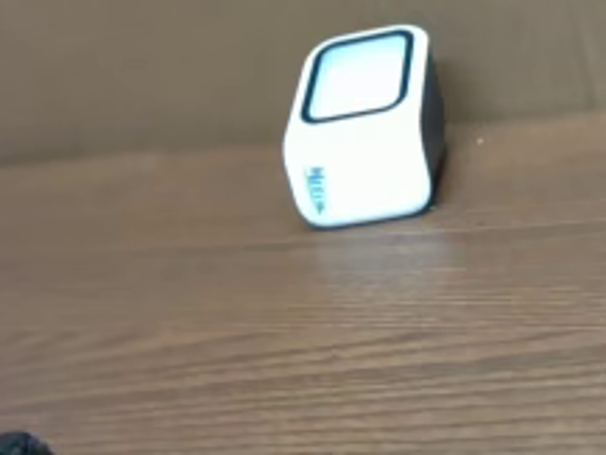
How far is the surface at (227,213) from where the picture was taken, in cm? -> approximately 66.4 cm
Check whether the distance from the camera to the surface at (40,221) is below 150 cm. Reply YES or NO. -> YES
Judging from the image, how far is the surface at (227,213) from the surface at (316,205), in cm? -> approximately 10.4 cm
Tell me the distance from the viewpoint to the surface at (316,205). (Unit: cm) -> approximately 57.8 cm
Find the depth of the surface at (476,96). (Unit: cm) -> approximately 66.4 cm
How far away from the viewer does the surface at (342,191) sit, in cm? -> approximately 56.7 cm
